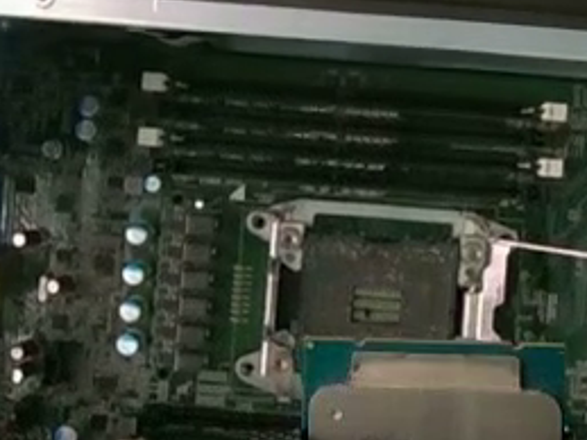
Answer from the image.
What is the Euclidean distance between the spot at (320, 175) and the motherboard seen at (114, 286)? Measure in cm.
Estimated: 8.9 centimeters.
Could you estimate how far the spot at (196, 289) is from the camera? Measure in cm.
34.7 centimeters, roughly.
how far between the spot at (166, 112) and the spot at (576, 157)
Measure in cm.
Straight line: 15.7 centimeters.
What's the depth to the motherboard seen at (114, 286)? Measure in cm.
Maybe 35.5 centimeters.
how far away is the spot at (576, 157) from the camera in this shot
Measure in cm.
33.6 centimeters, roughly.
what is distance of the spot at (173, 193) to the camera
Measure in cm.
Its depth is about 35.0 centimeters.
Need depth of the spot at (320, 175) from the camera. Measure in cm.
Estimated at 34.4 centimeters.
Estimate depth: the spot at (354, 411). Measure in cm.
Roughly 15.6 centimeters from the viewpoint.
